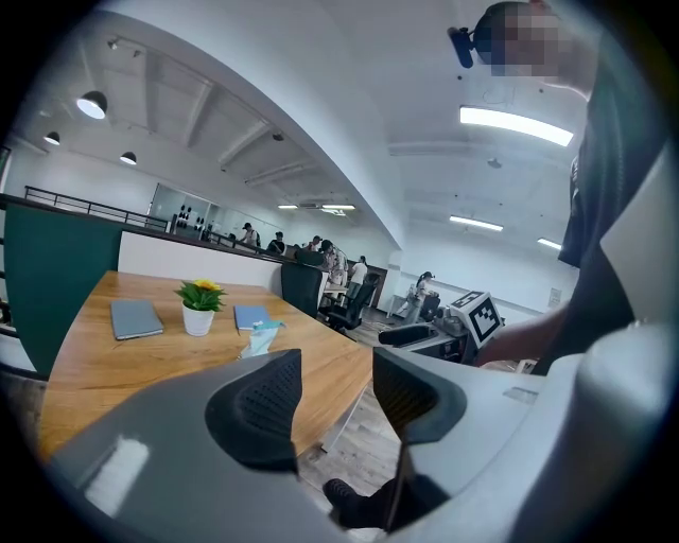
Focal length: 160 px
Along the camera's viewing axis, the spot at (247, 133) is 2.63 metres out.
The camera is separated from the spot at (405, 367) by 0.07 metres.
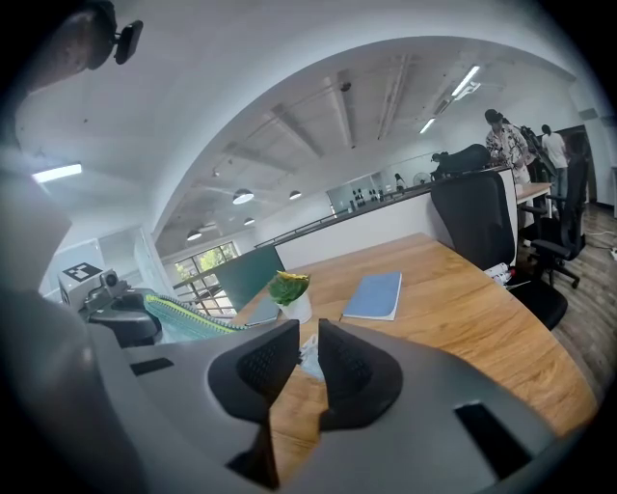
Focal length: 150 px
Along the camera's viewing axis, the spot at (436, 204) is 0.58 metres out.
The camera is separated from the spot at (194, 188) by 2.95 metres.
